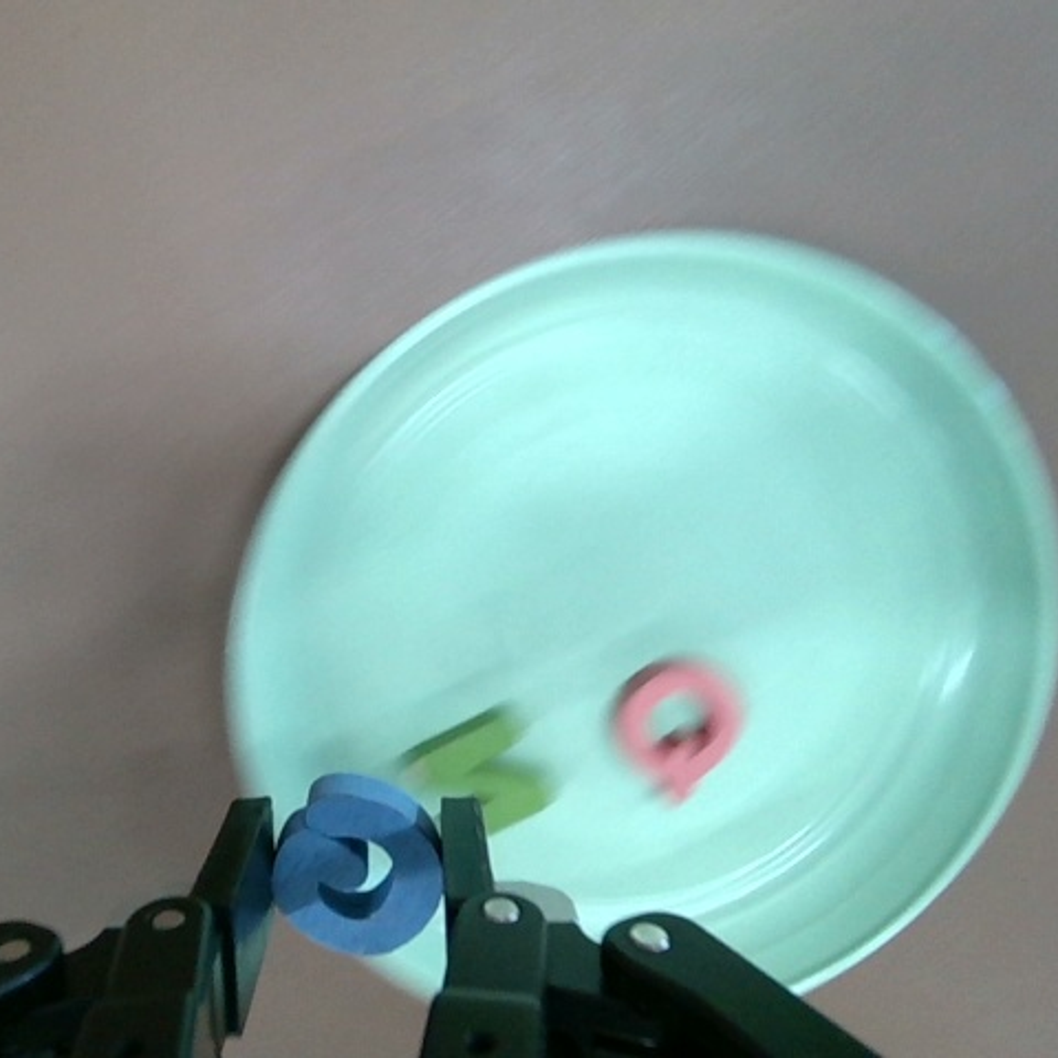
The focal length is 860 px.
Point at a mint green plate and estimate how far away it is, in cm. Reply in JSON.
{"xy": [803, 463], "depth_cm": 21.7}
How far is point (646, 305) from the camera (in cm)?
20.0
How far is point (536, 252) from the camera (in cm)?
20.7
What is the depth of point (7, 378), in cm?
20.6
